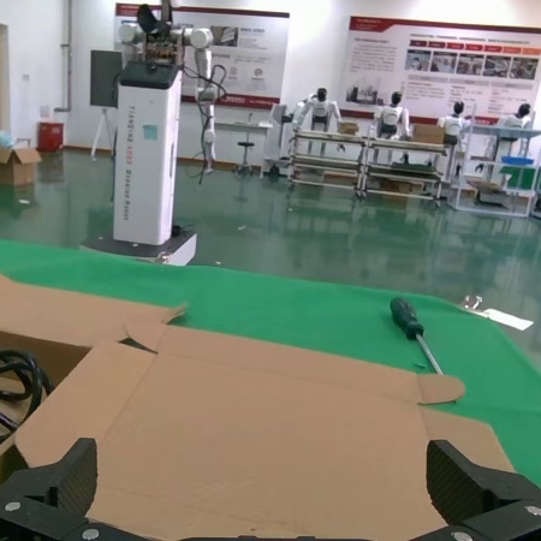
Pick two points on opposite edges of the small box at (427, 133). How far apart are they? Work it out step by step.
Physical span ≈ 37.1 cm
Edges: (414, 133), (444, 135)
Span in the image = √((444 − 414)² + (135 − 133)²) = 30 px
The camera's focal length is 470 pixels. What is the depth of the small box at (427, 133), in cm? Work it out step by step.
Distance = focal length × physical span / span in the image = 470 × 37.1 / 30 = 581.2 cm
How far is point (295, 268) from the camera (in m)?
3.37
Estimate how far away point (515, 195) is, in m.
5.95
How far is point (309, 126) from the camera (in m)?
6.20
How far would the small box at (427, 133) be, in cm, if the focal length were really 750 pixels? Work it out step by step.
Distance = focal length × physical span / span in the image = 750 × 37.1 / 30 = 927.5 cm
